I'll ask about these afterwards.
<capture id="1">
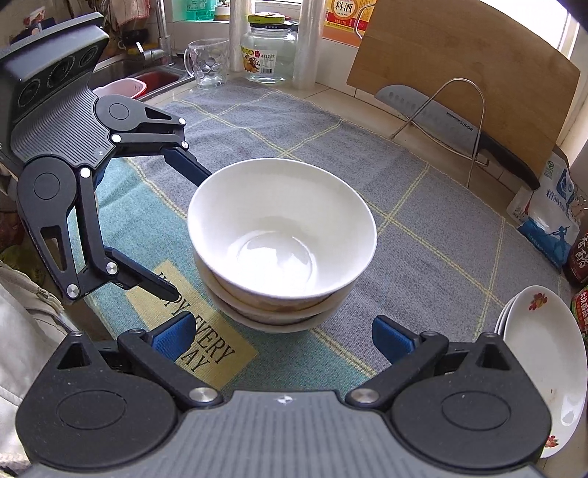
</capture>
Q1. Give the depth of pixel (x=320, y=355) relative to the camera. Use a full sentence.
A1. The distance from the camera to pixel (x=320, y=355) is 19.9 centimetres.

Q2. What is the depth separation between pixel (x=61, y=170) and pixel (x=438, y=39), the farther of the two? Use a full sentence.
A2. Seen from the camera, pixel (x=438, y=39) lies further off than pixel (x=61, y=170) by about 15.4 centimetres.

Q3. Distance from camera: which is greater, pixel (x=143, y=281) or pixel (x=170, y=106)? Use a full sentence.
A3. Comparing how far pixel (x=143, y=281) and pixel (x=170, y=106) are from the camera, the farther is pixel (x=170, y=106).

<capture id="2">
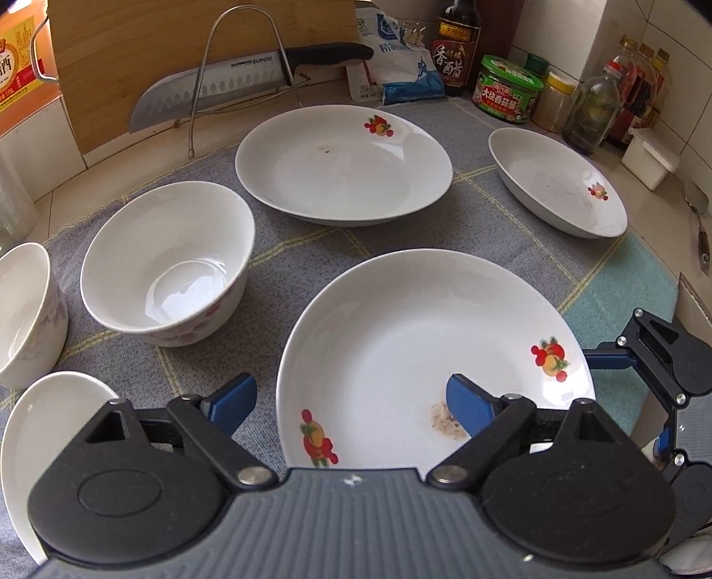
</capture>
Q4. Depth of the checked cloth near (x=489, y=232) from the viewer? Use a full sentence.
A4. The camera is separated from the checked cloth near (x=489, y=232) by 26.8 centimetres.

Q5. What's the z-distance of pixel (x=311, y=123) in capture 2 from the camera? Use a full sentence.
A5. Along the camera's viewing axis, pixel (x=311, y=123) in capture 2 is 30.6 centimetres out.

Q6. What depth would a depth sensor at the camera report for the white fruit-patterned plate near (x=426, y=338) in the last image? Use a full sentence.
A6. The z-distance from the camera to the white fruit-patterned plate near (x=426, y=338) in the last image is 20.0 centimetres.

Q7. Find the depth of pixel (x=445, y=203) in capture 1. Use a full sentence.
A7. The camera is separated from pixel (x=445, y=203) in capture 1 by 31.7 centimetres.

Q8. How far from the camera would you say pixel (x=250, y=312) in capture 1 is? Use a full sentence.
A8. From the lens, pixel (x=250, y=312) in capture 1 is about 14.2 centimetres away.

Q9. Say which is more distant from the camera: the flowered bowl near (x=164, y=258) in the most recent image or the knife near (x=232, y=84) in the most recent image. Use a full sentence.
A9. Measured from the camera, the farther of the flowered bowl near (x=164, y=258) in the most recent image and the knife near (x=232, y=84) in the most recent image is the knife.

